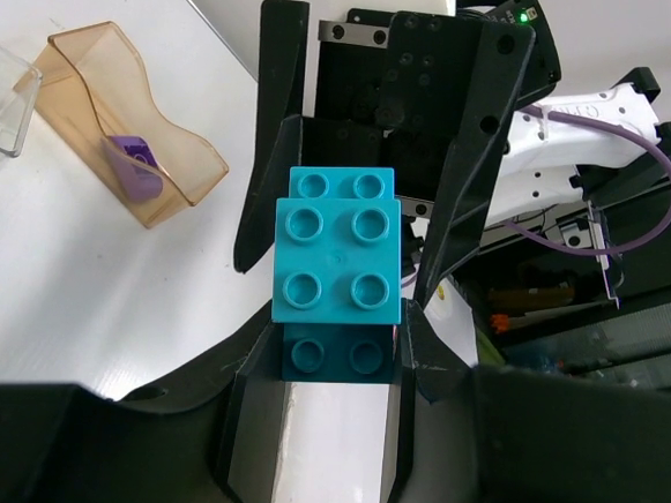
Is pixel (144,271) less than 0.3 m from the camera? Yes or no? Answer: no
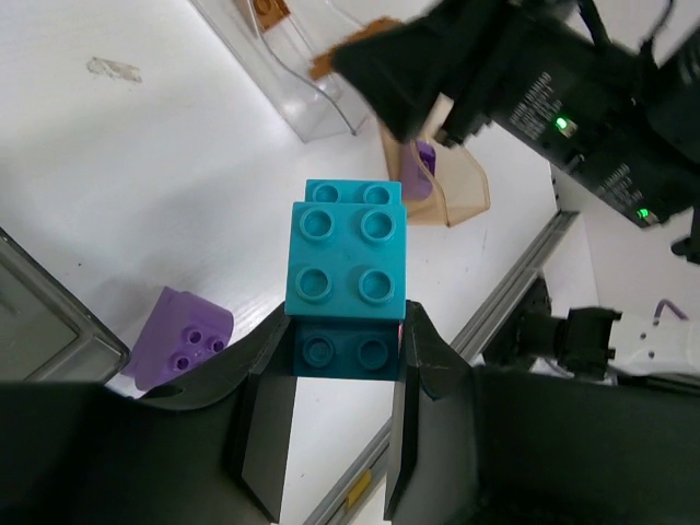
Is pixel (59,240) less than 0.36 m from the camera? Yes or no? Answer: yes
